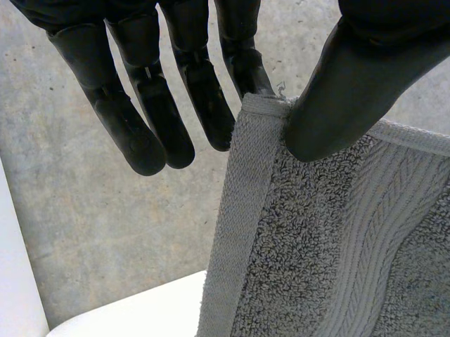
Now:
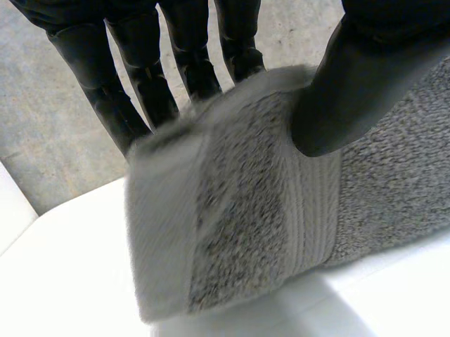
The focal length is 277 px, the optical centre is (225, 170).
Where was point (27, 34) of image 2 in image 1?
[90, 145]
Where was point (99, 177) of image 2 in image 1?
[124, 288]
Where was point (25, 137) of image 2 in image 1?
[61, 238]
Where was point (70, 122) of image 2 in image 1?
[108, 226]
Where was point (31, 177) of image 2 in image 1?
[54, 282]
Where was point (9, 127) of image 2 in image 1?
[48, 227]
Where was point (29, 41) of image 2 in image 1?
[91, 150]
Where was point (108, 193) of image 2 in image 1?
[132, 309]
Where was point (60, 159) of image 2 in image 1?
[89, 264]
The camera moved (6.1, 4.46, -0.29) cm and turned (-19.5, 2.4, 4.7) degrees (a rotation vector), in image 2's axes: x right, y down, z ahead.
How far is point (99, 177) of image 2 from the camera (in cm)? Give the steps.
Match in image 1: (124, 288)
Lens distortion: small
With the camera's turn undone = (124, 288) rotated by (19.5, -2.4, -4.7) degrees = (125, 196)
Disparity in x = 125 − 99 = 26 px
Pixels from centre = 125 − 225 = -100 px
Depth = (focal length × move right − pixels from centre × move ahead) ÷ disparity = (277 × 6.1 − (-100) × (-0.29)) ÷ 26 = (1689.7 − 29) ÷ 26 = 1660.7 ÷ 26 = 63.9 cm
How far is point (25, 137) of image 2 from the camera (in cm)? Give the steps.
Match in image 1: (61, 238)
Lens distortion: small
With the camera's turn undone = (61, 238) rotated by (19.5, -2.4, -4.7) degrees = (53, 156)
Disparity in x = 53 − 25 = 28 px
Pixels from centre = 53 − 225 = -172 px
Depth = (focal length × move right − pixels from centre × move ahead) ÷ disparity = (277 × 6.1 − (-172) × (-0.29)) ÷ 28 = (1689.7 − 49.88) ÷ 28 = 1639.82 ÷ 28 = 58.6 cm
